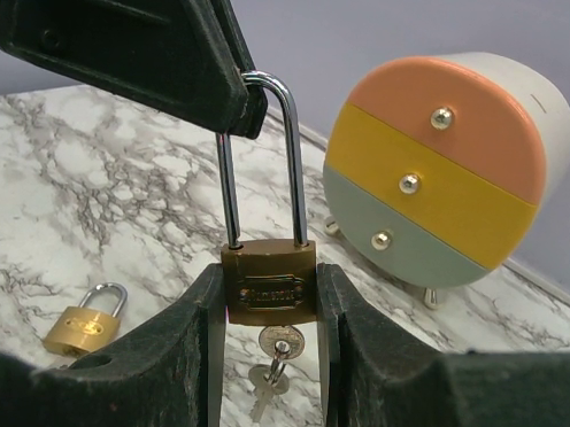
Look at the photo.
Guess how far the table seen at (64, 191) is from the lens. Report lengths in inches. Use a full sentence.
The table seen at (64, 191) is at a depth of 21.0 inches.

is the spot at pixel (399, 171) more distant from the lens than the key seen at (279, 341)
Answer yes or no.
yes

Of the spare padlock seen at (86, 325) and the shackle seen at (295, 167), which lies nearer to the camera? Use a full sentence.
Of the spare padlock seen at (86, 325) and the shackle seen at (295, 167), the shallower in depth is the shackle.

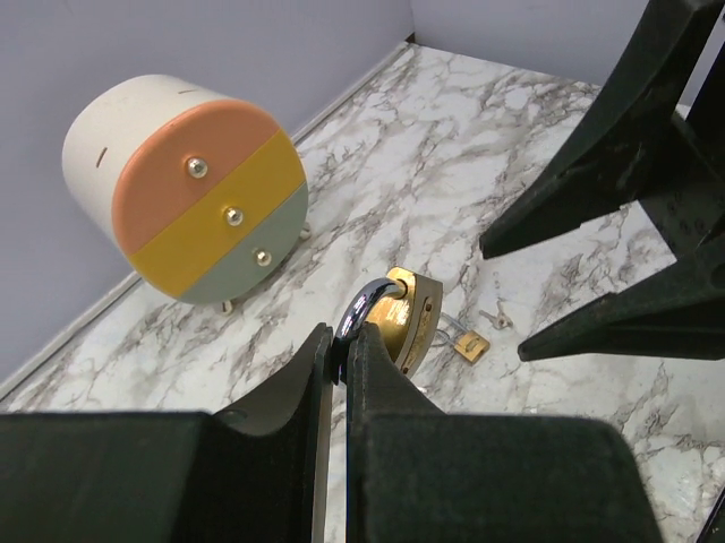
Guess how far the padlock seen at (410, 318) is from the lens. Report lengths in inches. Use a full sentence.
The padlock seen at (410, 318) is at a depth of 6.3 inches.

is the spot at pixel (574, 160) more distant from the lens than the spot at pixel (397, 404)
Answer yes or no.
yes

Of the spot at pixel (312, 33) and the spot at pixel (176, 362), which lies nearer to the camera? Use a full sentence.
Of the spot at pixel (312, 33) and the spot at pixel (176, 362), the shallower in depth is the spot at pixel (176, 362).

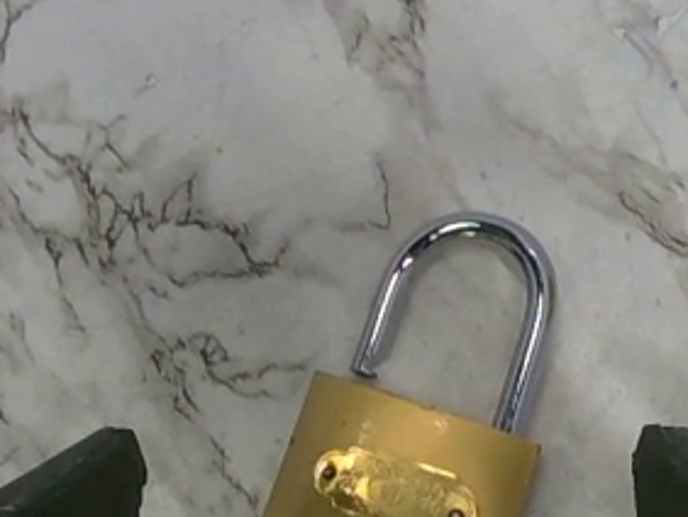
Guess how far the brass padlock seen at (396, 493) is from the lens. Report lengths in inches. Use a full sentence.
The brass padlock seen at (396, 493) is at a depth of 7.1 inches.

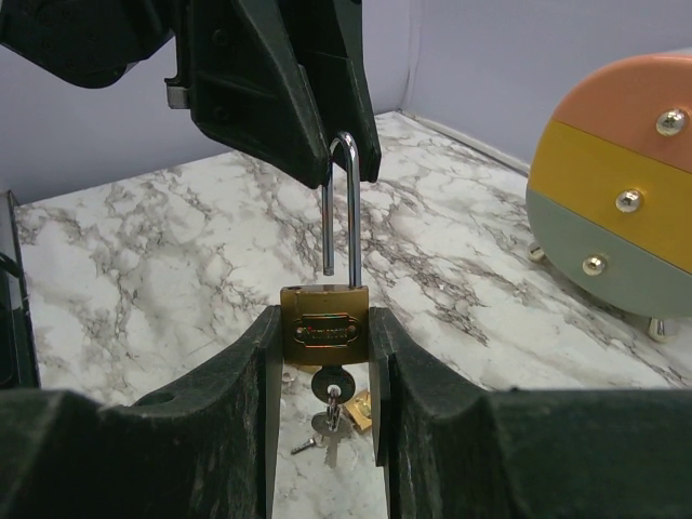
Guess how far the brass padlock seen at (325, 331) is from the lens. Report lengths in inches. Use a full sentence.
The brass padlock seen at (325, 331) is at a depth of 4.6 inches.

